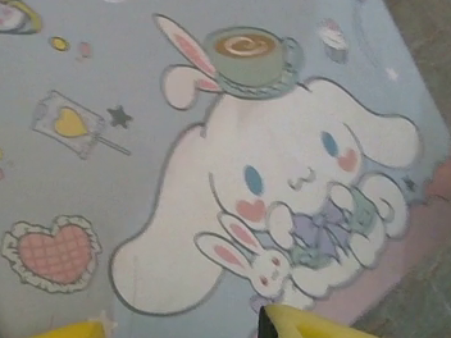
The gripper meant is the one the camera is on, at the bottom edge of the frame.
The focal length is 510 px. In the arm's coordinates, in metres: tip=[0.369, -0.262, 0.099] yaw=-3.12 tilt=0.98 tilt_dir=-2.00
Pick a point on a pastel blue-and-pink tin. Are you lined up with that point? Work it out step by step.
Pastel blue-and-pink tin: pixel (154, 94)
Where the gripper would land, going straight down: (144, 336)
Error right in the image: about 0.000 m
Error up in the image: about 0.057 m
Image right, in the arm's axes = (cos(yaw), sin(yaw)) = (cos(-3.12), sin(-3.12)) = (-1.000, -0.022)
Image up, in the arm's axes = (-sin(yaw), cos(yaw)) = (0.022, -1.000)
Move = error right * image right + error up * image up = 0.000 * (-1.000, -0.022) + 0.057 * (0.022, -1.000) = (0.001, -0.057) m
New position = tip + move = (0.369, -0.262) + (0.001, -0.057) = (0.370, -0.319) m
Distance to move = sqrt(0.001^2 + (-0.057)^2) = 0.057 m
Lined up (within 0.02 m)? 0.057 >= 0.02, so no
